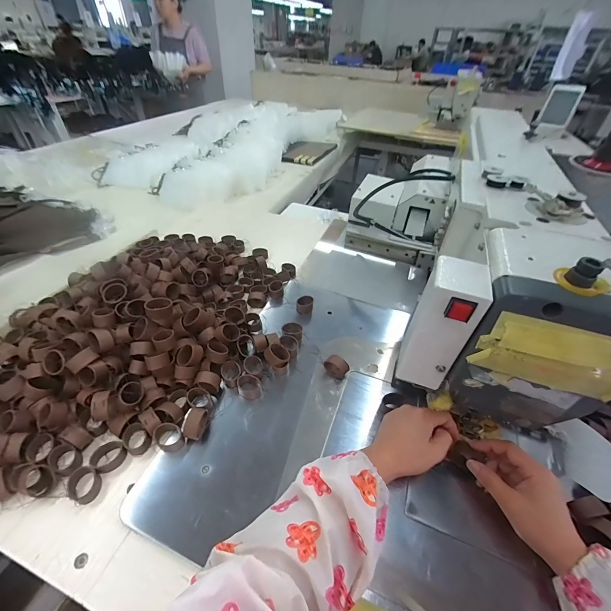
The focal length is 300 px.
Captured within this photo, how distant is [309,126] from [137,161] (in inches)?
38.98

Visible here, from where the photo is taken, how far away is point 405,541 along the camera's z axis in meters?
0.314

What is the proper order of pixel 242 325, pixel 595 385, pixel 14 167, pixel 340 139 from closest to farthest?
pixel 595 385, pixel 242 325, pixel 14 167, pixel 340 139

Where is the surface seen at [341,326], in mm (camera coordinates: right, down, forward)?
(64, 38, 534)

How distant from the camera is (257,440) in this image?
0.384 metres

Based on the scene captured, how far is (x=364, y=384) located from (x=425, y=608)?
0.768 ft

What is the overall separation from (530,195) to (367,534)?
38.4 centimetres

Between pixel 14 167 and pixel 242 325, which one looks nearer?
pixel 242 325

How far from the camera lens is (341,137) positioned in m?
1.800

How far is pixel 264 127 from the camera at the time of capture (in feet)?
4.557

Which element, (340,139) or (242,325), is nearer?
(242,325)

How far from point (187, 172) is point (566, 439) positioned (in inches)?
47.16

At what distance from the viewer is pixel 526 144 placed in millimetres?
535

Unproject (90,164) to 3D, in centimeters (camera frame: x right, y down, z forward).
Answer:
(-86.9, -57.0, 120.8)

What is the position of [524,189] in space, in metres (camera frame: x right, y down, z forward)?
(0.254, -0.135, 0.346)

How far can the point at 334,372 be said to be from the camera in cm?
45.2

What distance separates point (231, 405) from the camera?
1.373 feet

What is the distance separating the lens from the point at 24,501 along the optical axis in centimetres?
32.1

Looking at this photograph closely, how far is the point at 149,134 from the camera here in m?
1.702

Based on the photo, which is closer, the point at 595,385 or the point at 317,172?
the point at 595,385

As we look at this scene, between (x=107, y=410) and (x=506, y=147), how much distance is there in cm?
81.3

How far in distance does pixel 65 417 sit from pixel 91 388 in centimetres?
4.2

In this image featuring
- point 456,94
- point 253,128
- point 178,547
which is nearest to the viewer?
point 178,547
